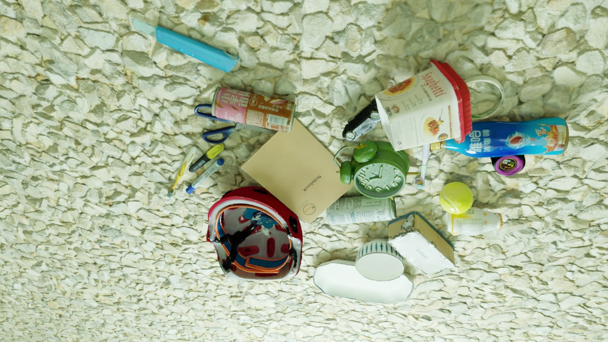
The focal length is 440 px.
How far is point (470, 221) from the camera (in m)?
0.890
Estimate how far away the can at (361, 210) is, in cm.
94.8
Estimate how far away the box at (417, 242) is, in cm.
100.9
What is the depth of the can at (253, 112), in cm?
79.8
